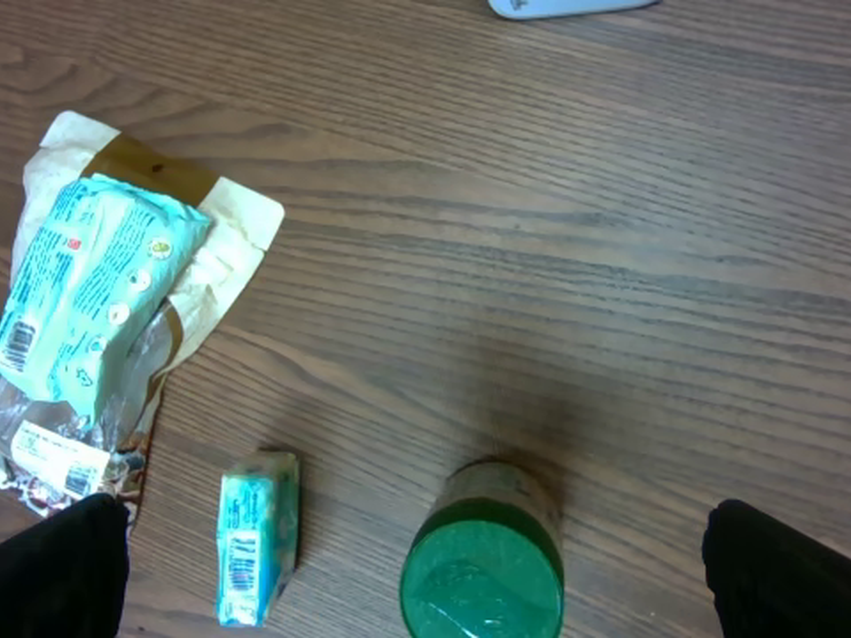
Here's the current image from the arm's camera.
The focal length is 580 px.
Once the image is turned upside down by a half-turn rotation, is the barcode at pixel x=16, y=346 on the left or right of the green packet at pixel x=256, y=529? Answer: right
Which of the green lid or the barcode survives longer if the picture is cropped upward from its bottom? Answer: the barcode
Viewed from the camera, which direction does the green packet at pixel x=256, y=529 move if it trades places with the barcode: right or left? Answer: left
